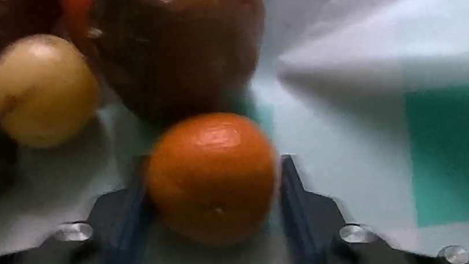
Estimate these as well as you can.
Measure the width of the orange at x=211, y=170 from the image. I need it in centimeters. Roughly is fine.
I'd estimate 4 centimeters.

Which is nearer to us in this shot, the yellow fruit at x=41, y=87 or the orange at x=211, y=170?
The orange is closer to the camera.

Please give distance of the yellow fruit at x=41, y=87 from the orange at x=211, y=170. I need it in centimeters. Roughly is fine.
Around 7 centimeters.

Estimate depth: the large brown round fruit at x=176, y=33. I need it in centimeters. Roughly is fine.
I'd estimate 10 centimeters.

